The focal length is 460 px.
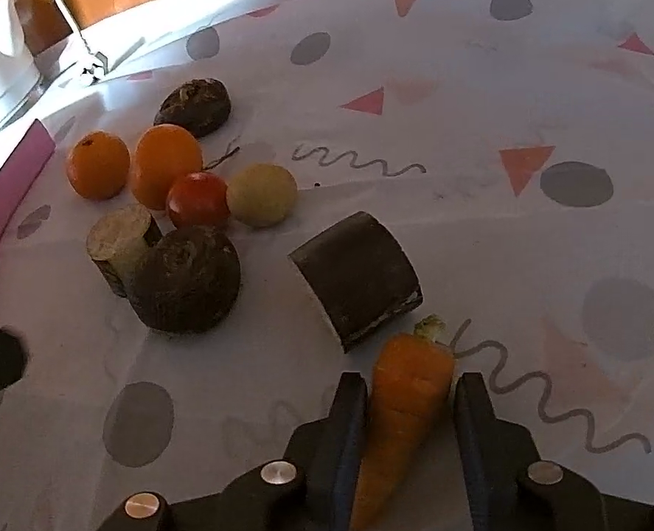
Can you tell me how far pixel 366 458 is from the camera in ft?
0.349

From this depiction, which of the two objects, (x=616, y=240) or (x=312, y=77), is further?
(x=312, y=77)

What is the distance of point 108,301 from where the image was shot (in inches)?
7.33

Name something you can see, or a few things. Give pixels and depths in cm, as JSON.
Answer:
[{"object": "orange carrot", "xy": [401, 415], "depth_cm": 10.8}]

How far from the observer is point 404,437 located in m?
0.106

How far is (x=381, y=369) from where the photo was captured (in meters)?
0.112

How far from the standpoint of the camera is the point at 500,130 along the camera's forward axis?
0.190 m

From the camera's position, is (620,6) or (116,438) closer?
(116,438)

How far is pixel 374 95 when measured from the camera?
23.4 centimetres

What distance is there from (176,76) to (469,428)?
1.071 ft

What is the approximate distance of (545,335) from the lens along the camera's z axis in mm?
124

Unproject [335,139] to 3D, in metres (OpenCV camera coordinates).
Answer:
(0.003, -0.062, 0.218)

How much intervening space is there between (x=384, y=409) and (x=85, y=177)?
20.7 cm

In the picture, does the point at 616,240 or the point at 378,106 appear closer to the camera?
the point at 616,240

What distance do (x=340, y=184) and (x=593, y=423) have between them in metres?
0.137

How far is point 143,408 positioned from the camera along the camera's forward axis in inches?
5.75

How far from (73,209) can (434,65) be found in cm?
23.0

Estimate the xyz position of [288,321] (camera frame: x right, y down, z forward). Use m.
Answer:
(-0.013, 0.019, 0.154)
